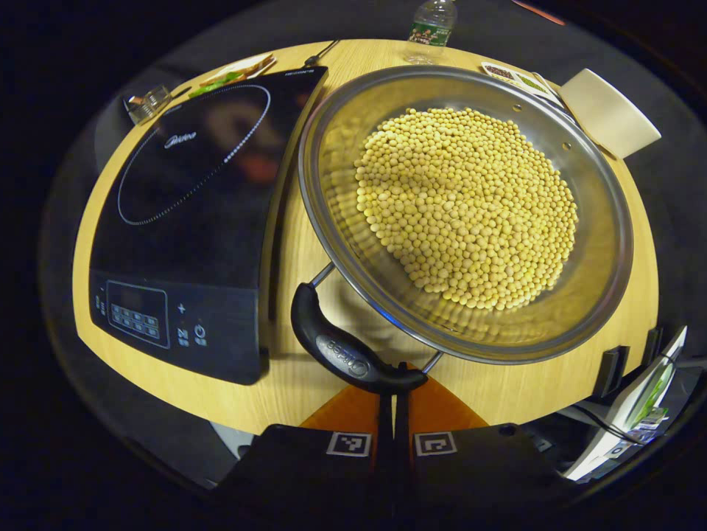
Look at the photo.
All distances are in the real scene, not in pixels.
Could you work out the distance between pixel [403, 111] and pixel [440, 405]? No need to be exact.
=> 24 centimetres
depth of pixel [233, 211]
No need to be exact.
=> 13 centimetres or so.
Of the two, pixel [403, 111] and pixel [570, 280], which one is farther back?
=> Probably pixel [403, 111].
Quick one: depth of pixel [501, 279]? No need to be exact.
=> 15 centimetres from the camera.
What's the depth of pixel [282, 236] in this frame? No need to be exact.
=> That's 17 centimetres.
Pixel [288, 338] — depth? No need to be exact.
=> 16 centimetres.
